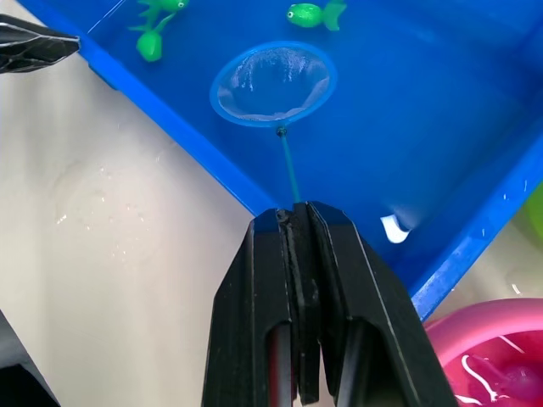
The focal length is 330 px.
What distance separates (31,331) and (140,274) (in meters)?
0.09

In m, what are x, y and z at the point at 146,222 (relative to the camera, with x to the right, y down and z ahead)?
(-0.092, 0.017, 0.240)

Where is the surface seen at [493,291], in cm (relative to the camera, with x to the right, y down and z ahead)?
(11.8, 5.0, 18.0)

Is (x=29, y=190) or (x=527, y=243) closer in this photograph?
(x=527, y=243)

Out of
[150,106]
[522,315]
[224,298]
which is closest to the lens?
[224,298]

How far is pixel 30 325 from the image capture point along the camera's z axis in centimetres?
23.2

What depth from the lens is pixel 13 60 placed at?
164mm

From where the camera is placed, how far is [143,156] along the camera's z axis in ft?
0.84

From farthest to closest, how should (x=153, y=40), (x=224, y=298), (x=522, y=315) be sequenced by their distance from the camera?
(x=153, y=40) > (x=522, y=315) > (x=224, y=298)

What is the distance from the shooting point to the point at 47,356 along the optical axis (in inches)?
8.79

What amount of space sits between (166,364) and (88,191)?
0.14 metres

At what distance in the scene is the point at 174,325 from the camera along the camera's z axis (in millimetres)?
215

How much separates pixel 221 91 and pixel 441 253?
152 millimetres

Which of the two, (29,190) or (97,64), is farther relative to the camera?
(29,190)

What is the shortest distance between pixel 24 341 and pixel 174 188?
14.6 cm

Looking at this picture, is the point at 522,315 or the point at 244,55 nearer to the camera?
the point at 522,315

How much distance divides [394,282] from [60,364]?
248 mm

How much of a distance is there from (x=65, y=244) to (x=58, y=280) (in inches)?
1.02

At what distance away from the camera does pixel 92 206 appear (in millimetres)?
252

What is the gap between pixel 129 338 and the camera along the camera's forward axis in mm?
219

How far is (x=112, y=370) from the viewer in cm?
21.4

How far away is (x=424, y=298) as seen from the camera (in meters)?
0.12

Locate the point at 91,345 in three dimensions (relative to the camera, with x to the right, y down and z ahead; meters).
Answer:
(-0.123, 0.098, 0.221)
